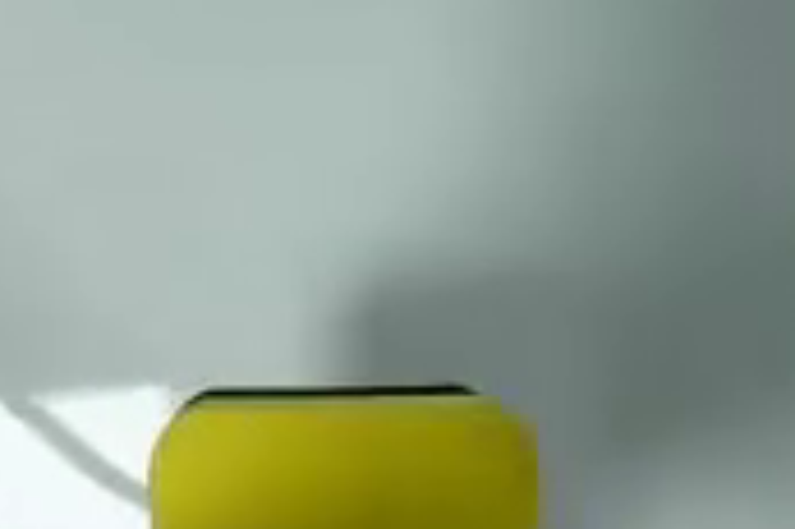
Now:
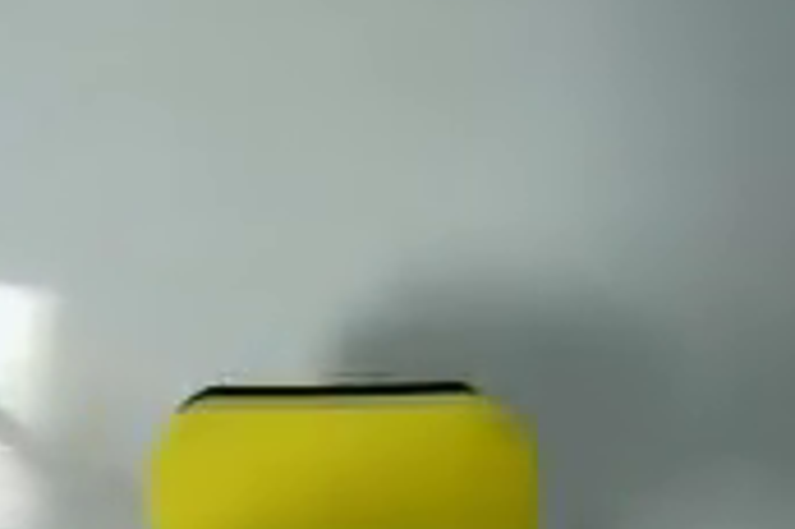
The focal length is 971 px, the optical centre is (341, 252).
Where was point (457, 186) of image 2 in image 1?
out of view
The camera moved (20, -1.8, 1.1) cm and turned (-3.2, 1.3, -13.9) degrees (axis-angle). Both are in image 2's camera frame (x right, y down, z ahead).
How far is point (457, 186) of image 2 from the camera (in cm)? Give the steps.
Same point in image 1: out of view, so can't triangulate
Estimated depth ≈ 18.1 cm
